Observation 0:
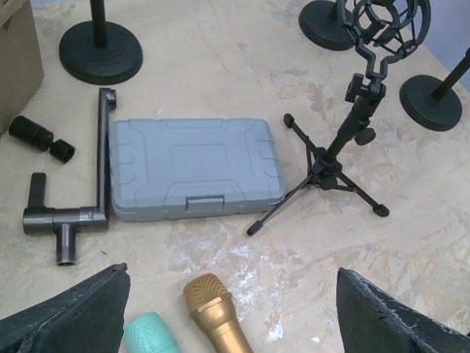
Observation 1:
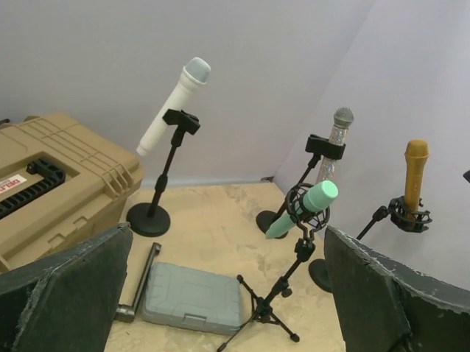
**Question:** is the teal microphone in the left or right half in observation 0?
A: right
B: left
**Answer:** B

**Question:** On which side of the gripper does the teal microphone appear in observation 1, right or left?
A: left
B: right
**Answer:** B

